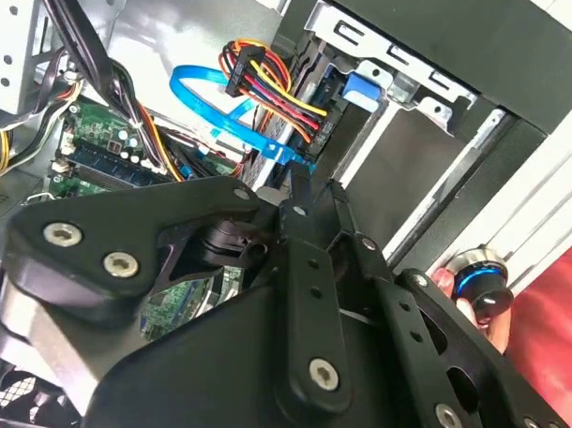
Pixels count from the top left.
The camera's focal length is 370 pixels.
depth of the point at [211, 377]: 0.061m.
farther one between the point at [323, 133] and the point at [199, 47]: The point at [199, 47].
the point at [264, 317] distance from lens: 0.078m.
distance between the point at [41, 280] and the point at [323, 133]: 0.135m.
